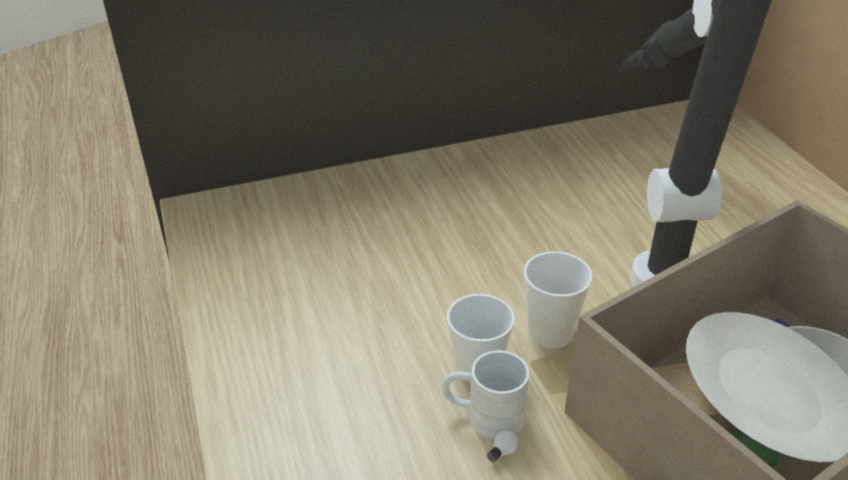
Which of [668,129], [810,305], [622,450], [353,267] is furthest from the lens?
[668,129]

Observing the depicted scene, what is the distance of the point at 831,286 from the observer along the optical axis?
3.754 ft

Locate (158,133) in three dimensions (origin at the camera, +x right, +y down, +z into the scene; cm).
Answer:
(-43.2, -17.3, 137.4)

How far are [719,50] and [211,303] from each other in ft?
2.54

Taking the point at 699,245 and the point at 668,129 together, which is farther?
the point at 668,129

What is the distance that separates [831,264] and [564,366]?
38.2 centimetres

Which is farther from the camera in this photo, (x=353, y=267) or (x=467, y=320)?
(x=353, y=267)

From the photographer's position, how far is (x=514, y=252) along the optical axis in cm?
133.2

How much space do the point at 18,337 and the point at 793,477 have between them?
1.97m

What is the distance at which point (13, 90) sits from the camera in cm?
331.0

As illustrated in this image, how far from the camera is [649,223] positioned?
138.9 cm

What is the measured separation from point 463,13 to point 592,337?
2.247 ft

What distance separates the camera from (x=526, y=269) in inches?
44.65

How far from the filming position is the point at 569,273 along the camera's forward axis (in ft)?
3.83

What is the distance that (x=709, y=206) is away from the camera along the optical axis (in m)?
1.14

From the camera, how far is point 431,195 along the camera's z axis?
145.3 cm

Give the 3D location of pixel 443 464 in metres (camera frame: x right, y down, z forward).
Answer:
(0.024, 0.271, 1.020)
